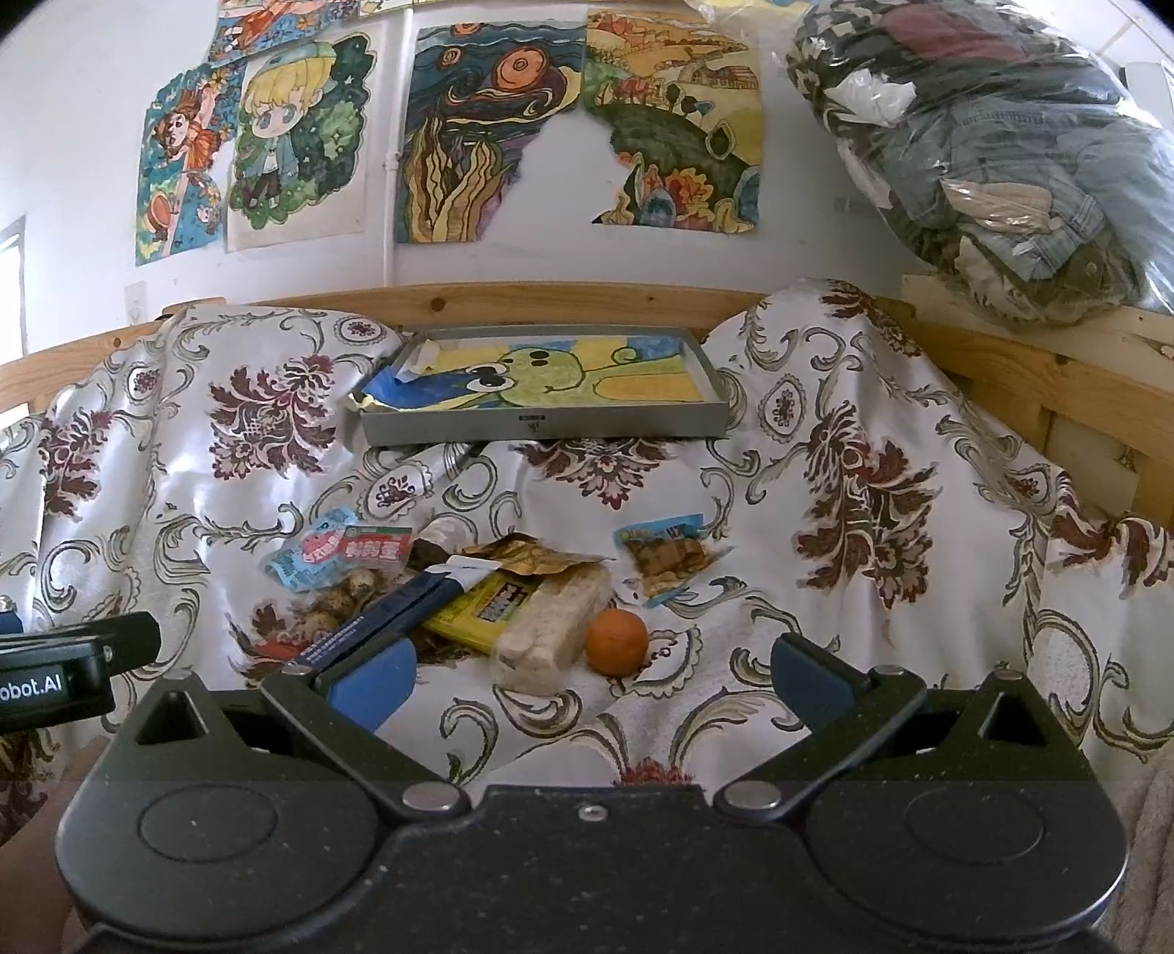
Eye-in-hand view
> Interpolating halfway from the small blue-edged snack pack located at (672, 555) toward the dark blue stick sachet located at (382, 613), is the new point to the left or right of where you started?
Left
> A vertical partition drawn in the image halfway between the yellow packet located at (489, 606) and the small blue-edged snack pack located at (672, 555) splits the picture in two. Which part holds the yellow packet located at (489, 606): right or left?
Left
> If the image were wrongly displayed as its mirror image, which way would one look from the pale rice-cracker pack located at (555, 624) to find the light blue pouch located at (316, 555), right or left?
Right
